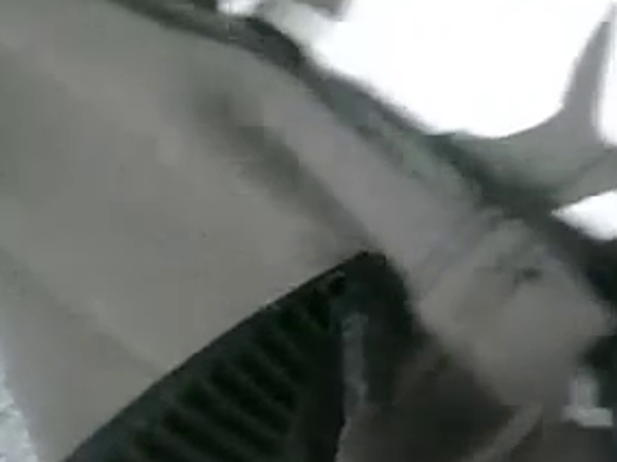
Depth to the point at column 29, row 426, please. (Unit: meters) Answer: 0.158 metres.
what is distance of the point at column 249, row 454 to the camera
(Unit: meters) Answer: 0.100 metres.
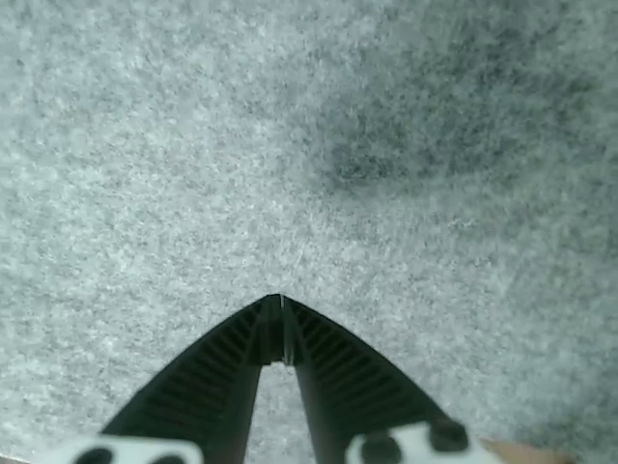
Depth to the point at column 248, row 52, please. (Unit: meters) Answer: 0.146 metres.
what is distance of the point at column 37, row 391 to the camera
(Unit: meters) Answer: 0.197 metres.
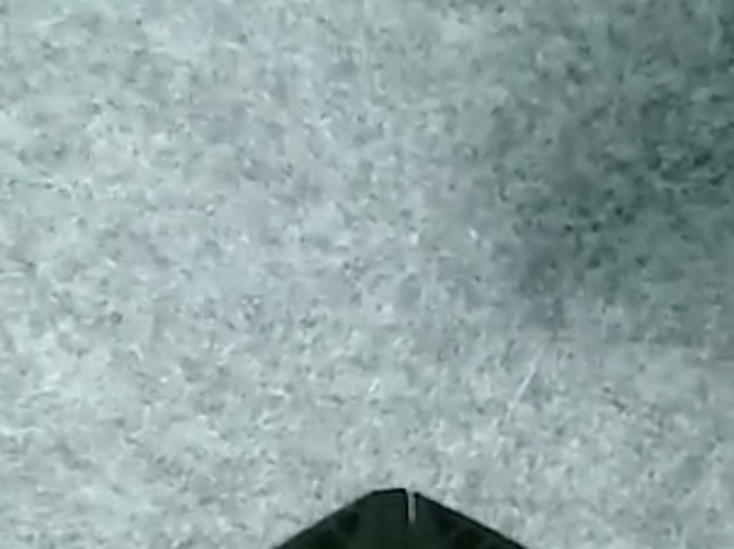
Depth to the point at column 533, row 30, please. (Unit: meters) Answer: 0.146 metres.
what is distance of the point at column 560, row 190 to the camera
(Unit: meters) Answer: 0.152 metres.
